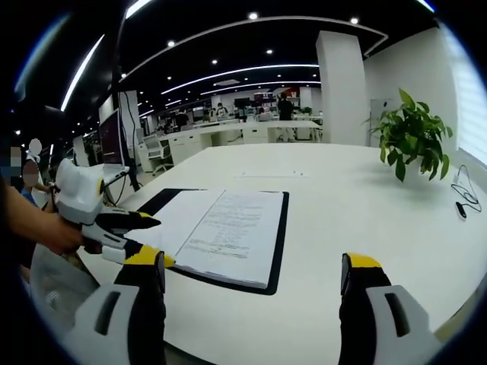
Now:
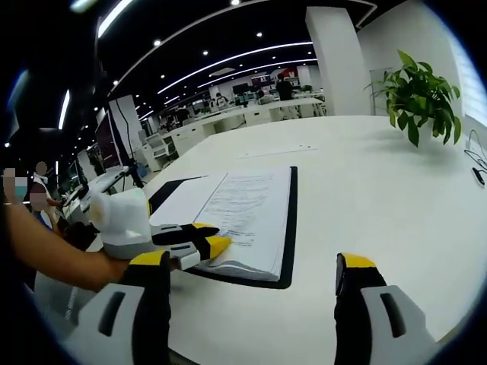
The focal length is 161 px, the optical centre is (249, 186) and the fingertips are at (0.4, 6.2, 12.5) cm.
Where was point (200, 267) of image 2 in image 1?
[195, 271]
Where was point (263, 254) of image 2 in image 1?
[255, 265]
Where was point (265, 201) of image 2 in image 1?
[260, 220]
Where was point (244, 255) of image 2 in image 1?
[239, 265]
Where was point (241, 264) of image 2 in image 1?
[235, 273]
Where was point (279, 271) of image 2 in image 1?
[267, 280]
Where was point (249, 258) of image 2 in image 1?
[243, 269]
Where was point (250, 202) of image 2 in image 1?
[246, 219]
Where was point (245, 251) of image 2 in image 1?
[240, 262]
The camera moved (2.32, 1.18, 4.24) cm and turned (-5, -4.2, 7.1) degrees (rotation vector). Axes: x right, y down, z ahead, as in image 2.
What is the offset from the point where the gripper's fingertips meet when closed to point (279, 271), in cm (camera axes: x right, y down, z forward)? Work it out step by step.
Same point in image 1: (267, 280)
Lens distortion: too large to triangulate
Depth by eye ≈ 18.1 cm
Right of the camera ≈ 3.8 cm
Down from the camera ≈ 10.7 cm
From the fingertips = (right, down, depth) − fingertips = (3.8, 10.7, 18.1) − (0.4, 6.2, 12.5) = (3.4, 4.5, 5.6) cm
Between the fingers? no
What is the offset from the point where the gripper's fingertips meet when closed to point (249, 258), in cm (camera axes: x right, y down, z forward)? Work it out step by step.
Same point in image 1: (243, 269)
Lens distortion: small
Without the rotation = (243, 269) rotated by (5, 4.2, -7.1) degrees = (264, 252)
Disparity in x = 264 − 249 = 15 px
Pixels from centre = 264 − 249 = 15 px
Depth = (focal length × move right − pixels from centre × move ahead) ÷ disparity = (161 × 2.32 − 15 × 4.24) ÷ 15 = (373.52 − 63.6) ÷ 15 = 309.92 ÷ 15 = 20.7 cm
Right of the camera ≈ -0.1 cm
Down from the camera ≈ 10.1 cm
From the fingertips = (right, down, depth) − fingertips = (-0.1, 10.1, 20.7) − (0.4, 6.2, 12.5) = (-0.5, 3.9, 8.2) cm
Between the fingers? no
